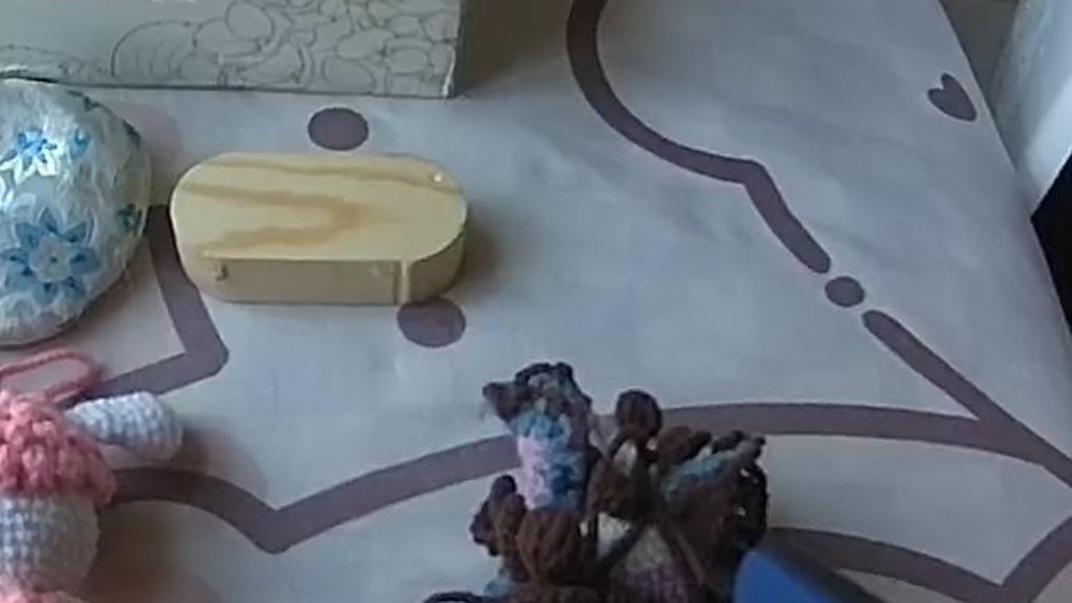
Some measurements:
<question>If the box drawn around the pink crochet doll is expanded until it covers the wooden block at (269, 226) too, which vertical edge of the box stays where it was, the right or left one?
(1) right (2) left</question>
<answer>2</answer>
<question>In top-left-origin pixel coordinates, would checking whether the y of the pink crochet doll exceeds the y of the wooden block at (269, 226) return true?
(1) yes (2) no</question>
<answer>1</answer>
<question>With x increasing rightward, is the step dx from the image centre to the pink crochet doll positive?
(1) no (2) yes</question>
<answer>1</answer>
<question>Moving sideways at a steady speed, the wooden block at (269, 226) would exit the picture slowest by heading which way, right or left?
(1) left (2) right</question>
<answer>2</answer>
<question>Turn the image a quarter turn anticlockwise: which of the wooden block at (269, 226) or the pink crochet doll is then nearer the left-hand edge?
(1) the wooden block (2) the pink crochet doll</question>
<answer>1</answer>
